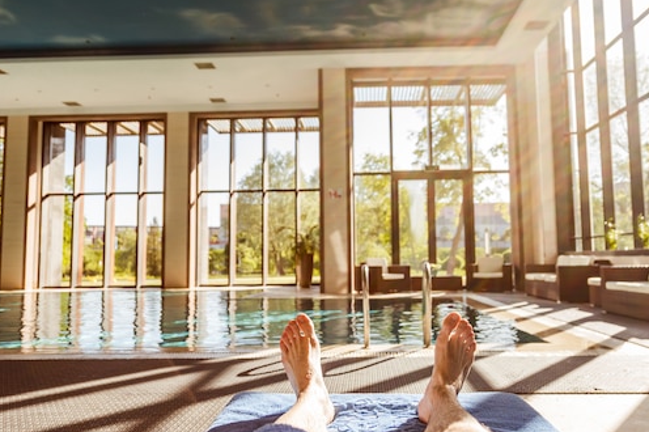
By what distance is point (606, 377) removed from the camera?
8.70 ft

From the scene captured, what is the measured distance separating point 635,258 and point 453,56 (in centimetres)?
459

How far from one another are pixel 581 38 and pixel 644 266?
484 centimetres

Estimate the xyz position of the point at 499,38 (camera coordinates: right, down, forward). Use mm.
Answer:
(2891, -2933, 9035)

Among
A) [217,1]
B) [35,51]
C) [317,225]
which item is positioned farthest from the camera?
[317,225]

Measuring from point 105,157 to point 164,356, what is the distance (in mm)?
11161

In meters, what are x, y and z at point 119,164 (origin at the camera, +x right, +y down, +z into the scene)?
(-4.88, -1.24, 13.45)

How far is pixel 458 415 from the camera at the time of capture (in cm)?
119

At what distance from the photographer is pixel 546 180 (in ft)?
32.3

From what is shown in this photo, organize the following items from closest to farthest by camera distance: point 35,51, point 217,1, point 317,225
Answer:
1. point 217,1
2. point 35,51
3. point 317,225

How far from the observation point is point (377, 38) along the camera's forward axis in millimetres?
9062

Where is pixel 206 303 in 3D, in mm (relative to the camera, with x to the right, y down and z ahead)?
(-1764, 1298, 8407)

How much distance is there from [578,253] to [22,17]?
919 cm

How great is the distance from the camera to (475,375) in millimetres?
2725

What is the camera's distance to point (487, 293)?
9.16m

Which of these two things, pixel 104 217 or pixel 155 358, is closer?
pixel 155 358

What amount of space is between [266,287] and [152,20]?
6.21 meters

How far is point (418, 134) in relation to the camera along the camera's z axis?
10.6 m

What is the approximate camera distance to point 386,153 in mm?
10566

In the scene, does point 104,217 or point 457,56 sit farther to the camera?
point 104,217

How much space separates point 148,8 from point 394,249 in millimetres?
5778

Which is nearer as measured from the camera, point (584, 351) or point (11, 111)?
point (584, 351)

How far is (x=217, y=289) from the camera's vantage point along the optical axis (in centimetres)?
1186
